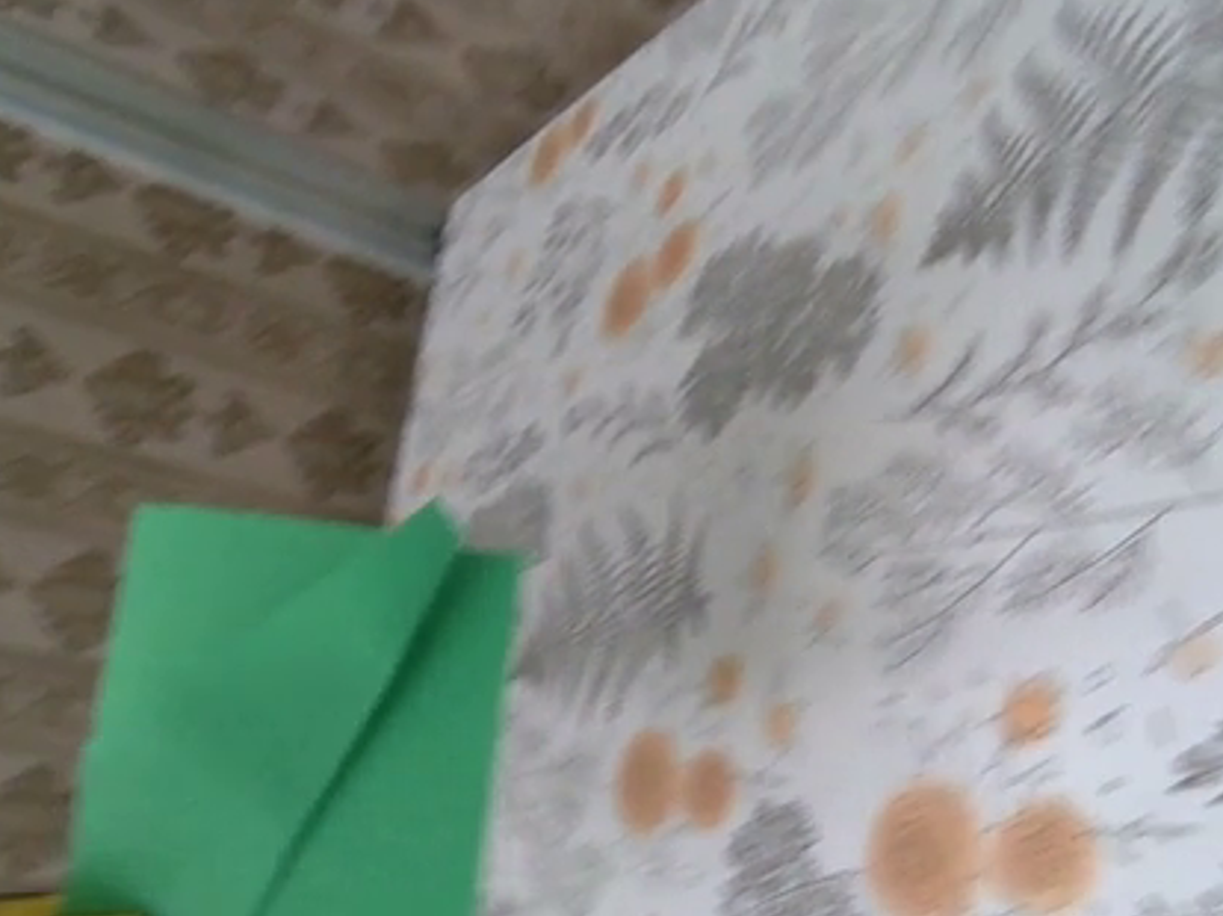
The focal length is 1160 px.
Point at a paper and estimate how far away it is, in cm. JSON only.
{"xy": [288, 740], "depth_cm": 25.9}
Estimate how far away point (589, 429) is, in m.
0.56
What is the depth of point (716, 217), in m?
0.51
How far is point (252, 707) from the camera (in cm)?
25.9
